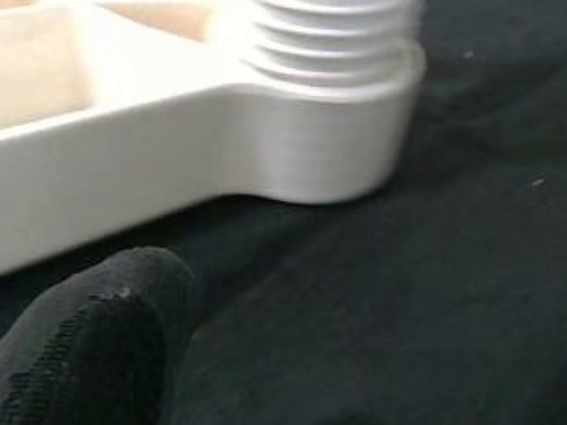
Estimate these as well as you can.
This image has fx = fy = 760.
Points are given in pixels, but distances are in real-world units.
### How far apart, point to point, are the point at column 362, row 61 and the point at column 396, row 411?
8.5 cm

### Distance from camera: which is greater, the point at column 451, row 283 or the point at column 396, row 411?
The point at column 451, row 283

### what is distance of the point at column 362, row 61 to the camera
18.6 cm

